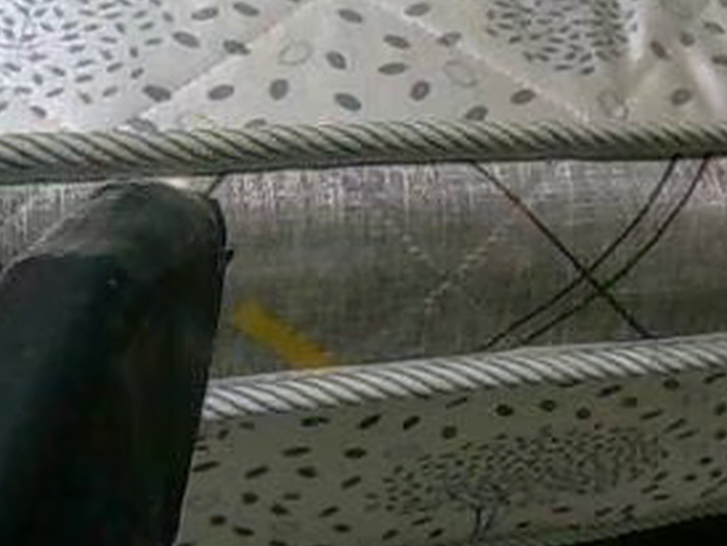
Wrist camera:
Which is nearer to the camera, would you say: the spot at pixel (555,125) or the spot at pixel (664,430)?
The spot at pixel (555,125)
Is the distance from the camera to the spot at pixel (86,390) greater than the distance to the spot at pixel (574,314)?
Nope
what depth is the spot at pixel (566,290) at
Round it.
32 cm
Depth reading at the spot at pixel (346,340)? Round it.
31 cm
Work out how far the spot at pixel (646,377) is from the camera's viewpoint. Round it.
35 cm
